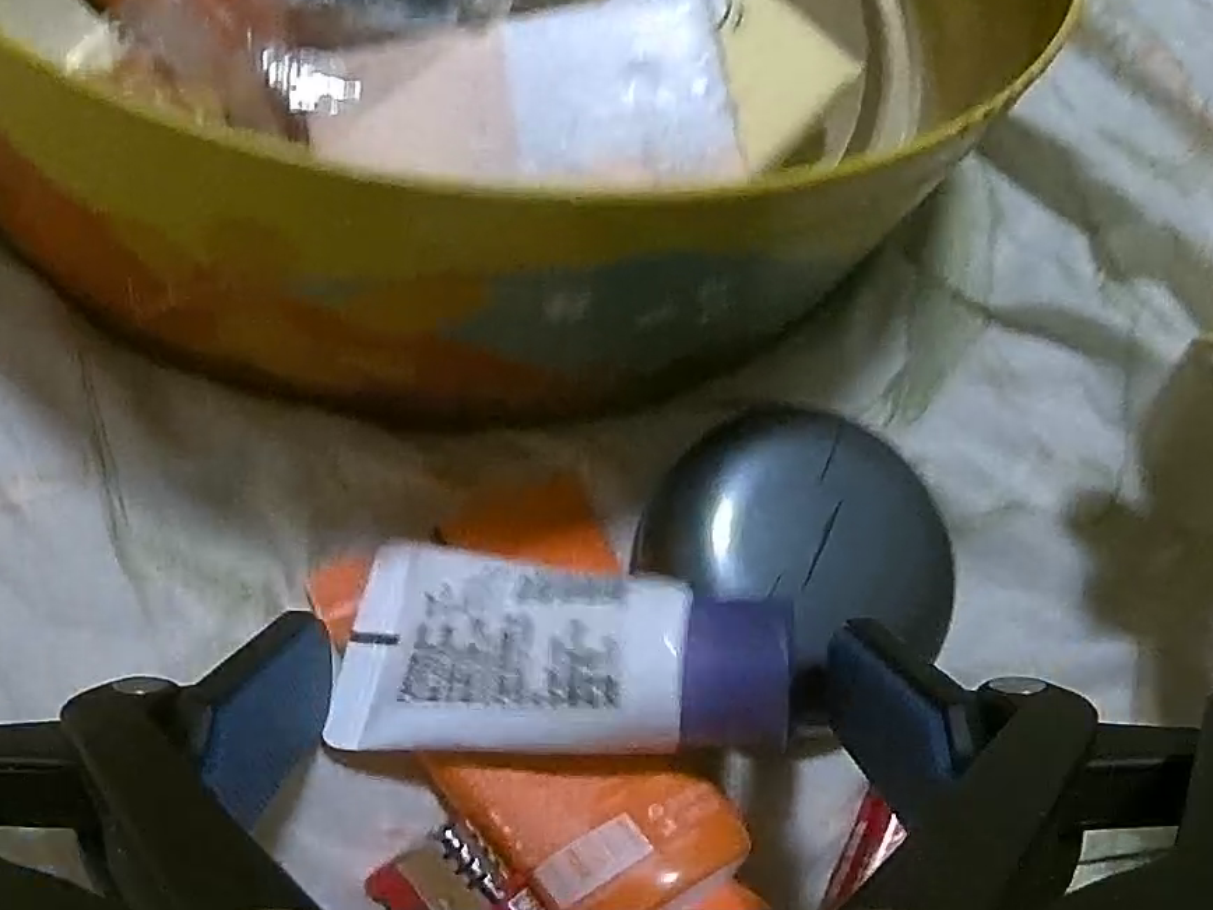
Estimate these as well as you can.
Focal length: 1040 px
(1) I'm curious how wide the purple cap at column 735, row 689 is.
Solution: approximately 0.016 m
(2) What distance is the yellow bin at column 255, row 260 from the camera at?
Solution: approximately 0.142 m
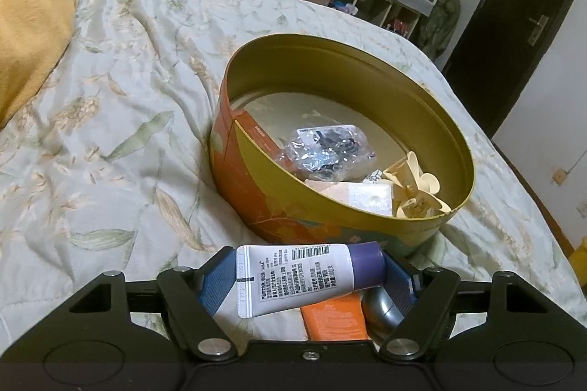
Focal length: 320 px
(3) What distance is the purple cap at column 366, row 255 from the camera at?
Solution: approximately 0.141 m
